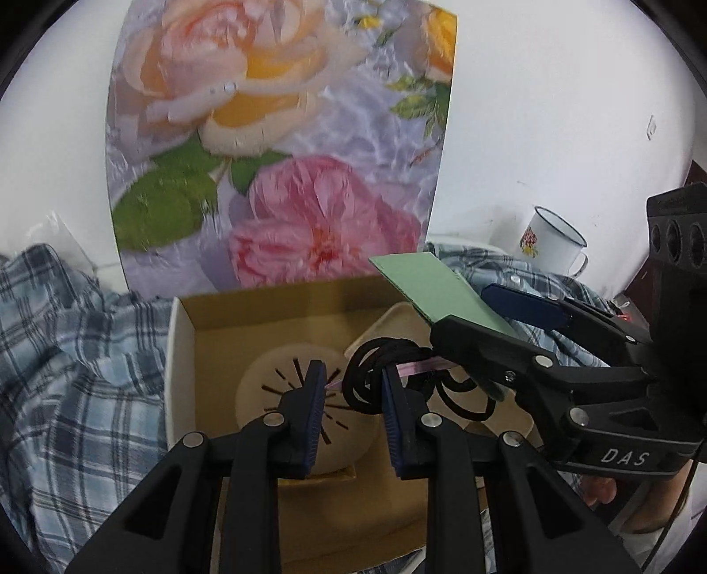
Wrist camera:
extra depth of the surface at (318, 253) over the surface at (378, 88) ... 0.066 metres.
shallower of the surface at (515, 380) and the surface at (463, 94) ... The surface at (515, 380).
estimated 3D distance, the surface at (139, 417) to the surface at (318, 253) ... 0.200 metres.
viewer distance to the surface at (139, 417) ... 0.131 metres.
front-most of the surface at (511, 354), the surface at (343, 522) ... The surface at (511, 354).
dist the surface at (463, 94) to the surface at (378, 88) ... 0.143 metres.
